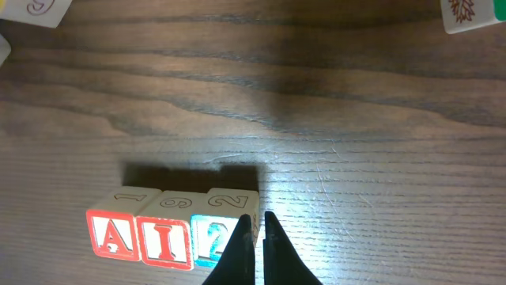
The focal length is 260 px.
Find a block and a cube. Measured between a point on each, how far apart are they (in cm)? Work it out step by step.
Block: at (111, 214), depth ≈ 13.3 cm
Cube: at (229, 203), depth ≈ 13.4 cm
Offset in the image plane ≈ 6.2 cm
Depth offset = 13.4 − 13.3 = 0.1 cm
Distance = √(offset in the image plane² + depth offset²) = √(6.2² + 0.1²) = 6.2 cm
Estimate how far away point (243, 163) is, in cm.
14.5
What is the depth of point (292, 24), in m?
0.122
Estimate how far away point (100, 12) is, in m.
0.138
